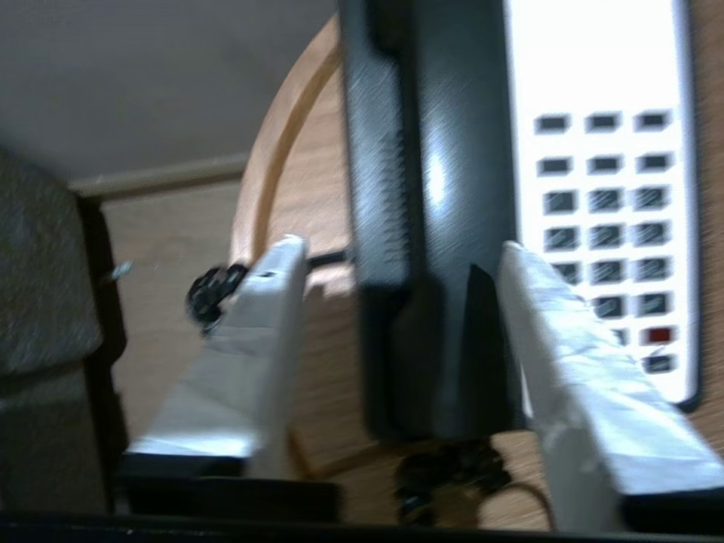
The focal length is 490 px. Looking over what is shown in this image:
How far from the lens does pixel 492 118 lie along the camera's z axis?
16.0 cm

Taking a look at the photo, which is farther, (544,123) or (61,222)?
(61,222)

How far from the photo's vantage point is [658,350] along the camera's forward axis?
0.675 feet

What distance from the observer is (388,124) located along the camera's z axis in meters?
0.194

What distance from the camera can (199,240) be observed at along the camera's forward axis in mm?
843

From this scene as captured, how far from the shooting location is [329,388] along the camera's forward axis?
8.98 inches

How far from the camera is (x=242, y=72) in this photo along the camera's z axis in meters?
0.546

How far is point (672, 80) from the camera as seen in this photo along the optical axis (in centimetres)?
20.1

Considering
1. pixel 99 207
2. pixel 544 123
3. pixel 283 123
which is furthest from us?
pixel 99 207

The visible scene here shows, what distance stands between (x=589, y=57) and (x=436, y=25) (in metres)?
0.080

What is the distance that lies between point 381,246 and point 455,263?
0.139 ft

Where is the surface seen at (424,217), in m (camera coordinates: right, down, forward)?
(0.021, -0.018, 0.160)

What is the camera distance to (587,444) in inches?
2.90

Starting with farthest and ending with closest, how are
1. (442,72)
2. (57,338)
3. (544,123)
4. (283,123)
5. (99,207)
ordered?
(99,207), (57,338), (283,123), (544,123), (442,72)

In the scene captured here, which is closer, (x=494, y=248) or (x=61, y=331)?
(x=494, y=248)

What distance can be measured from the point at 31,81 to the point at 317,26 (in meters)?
0.285

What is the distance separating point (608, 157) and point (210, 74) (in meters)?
0.467

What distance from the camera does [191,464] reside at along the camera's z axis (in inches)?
2.70

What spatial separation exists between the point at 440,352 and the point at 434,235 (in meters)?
0.040

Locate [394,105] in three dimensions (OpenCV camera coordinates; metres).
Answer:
(0.013, -0.066, 0.194)

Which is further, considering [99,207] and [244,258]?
[99,207]

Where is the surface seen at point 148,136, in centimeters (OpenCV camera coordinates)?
(-29.1, -18.4, 66.0)

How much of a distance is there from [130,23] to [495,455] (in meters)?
0.444
